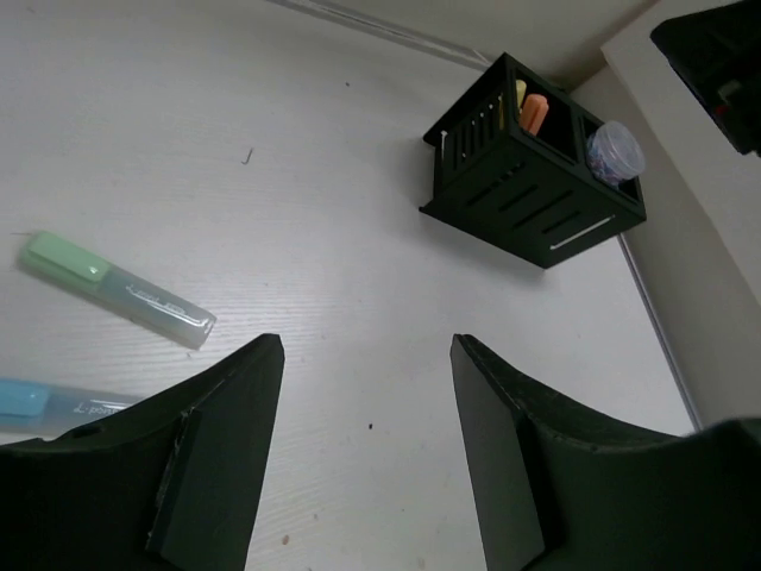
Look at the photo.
closer to fingertips, the black box seen at 521,190 vs the mint green marker seen at 49,255	the mint green marker
